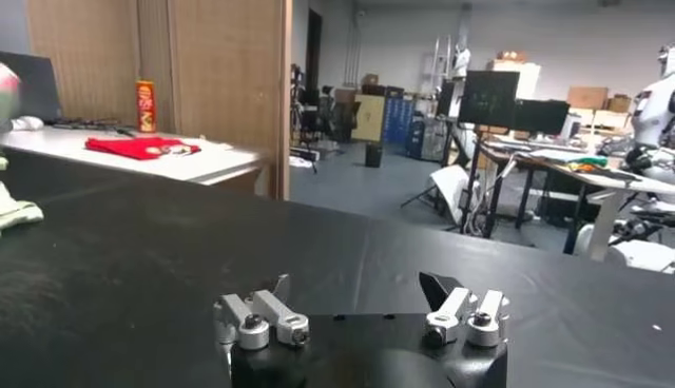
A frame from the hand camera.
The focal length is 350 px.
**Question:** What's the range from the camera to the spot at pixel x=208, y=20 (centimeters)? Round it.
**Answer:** 146 cm

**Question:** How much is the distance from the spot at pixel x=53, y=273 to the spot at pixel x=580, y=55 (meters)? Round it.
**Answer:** 7.85 m

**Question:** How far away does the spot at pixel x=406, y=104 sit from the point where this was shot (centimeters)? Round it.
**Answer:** 710 cm

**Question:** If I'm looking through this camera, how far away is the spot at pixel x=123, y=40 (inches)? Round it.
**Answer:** 69 in

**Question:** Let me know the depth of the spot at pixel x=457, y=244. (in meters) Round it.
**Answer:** 0.59 m

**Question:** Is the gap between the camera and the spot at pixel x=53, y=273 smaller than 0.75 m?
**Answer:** yes

